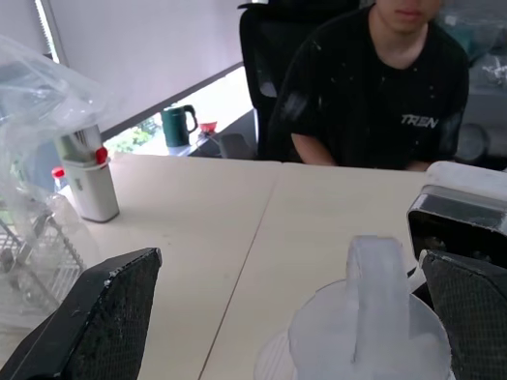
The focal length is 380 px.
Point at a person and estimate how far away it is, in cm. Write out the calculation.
Pixel: (384, 87)
Edges: (284, 77), (469, 88)
Apparent size = sqrt((469 - 284)^2 + (88 - 77)^2) = 185 px
Actual size ≈ 43.7 cm
Distance = focal length * actual size / apparent size = 380 * 43.7 / 185 = 89.8 cm
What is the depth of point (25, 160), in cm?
32.4
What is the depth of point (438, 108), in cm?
88.6
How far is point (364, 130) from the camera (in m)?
0.917
